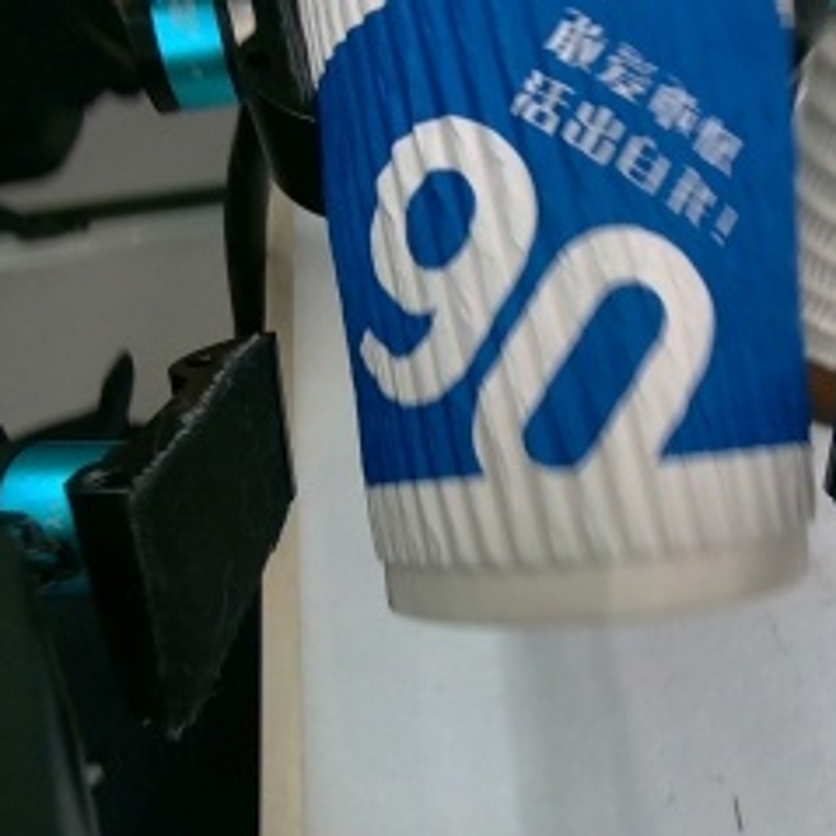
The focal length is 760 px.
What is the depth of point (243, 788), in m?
0.208
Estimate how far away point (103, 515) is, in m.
0.066
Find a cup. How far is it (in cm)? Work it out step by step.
Location: (557, 134)
Opposite edges: (343, 315), (797, 291)
Apparent size = sqrt((797 - 343)**2 + (315 - 291)**2) = 455 px
Physical size ~ 6.1 cm
Distance = focal length * physical size / apparent size = 760 * 6.1 / 455 = 10.2 cm
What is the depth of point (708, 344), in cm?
9.6
